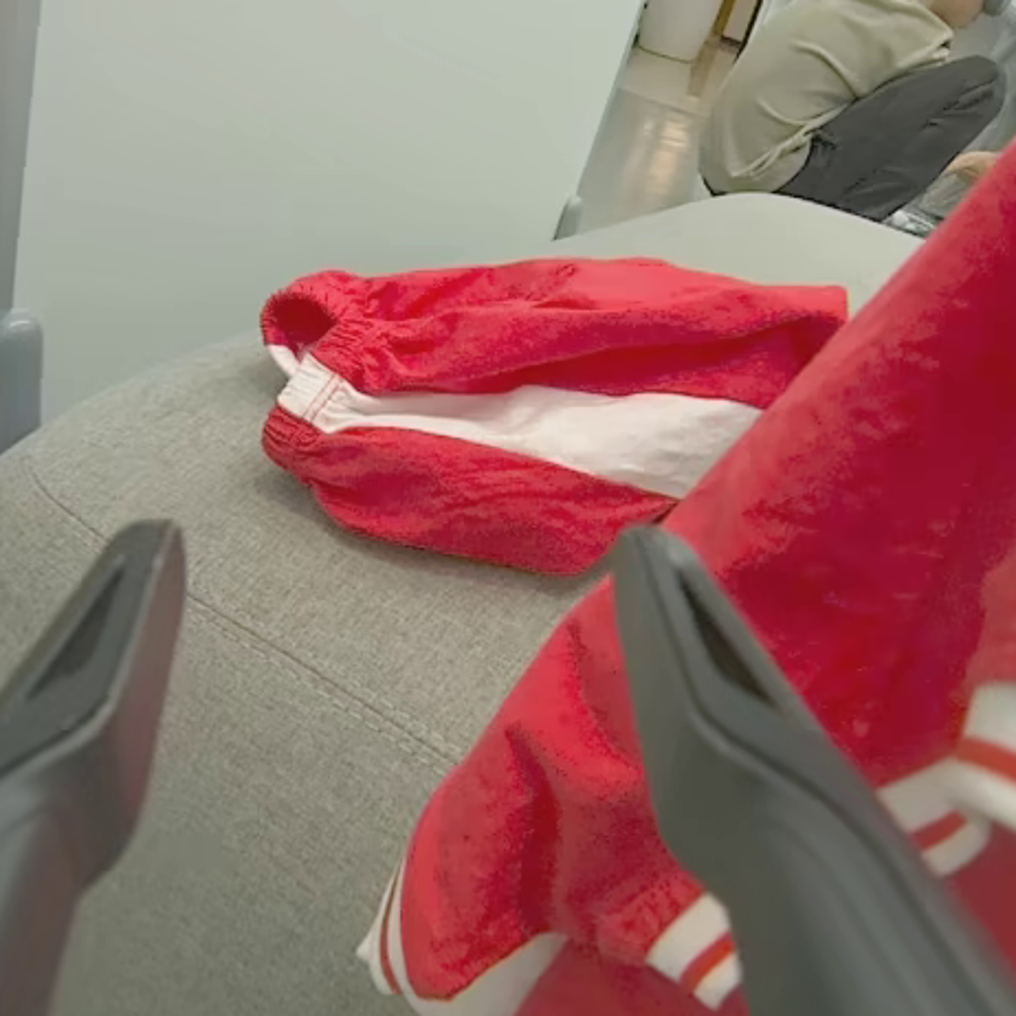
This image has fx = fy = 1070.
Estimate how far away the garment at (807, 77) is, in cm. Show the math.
Actual size ≈ 23.1 cm
Endpoints: (763, 21), (835, 113)
Size in the image = √((835 − 763)² + (113 − 21)²) = 117 px
Depth = focal length × actual size ÷ size in the image = 1070 × 23.1 ÷ 117 = 211.3 cm
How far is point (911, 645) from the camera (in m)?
0.152
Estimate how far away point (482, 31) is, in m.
1.041
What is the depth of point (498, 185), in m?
1.233
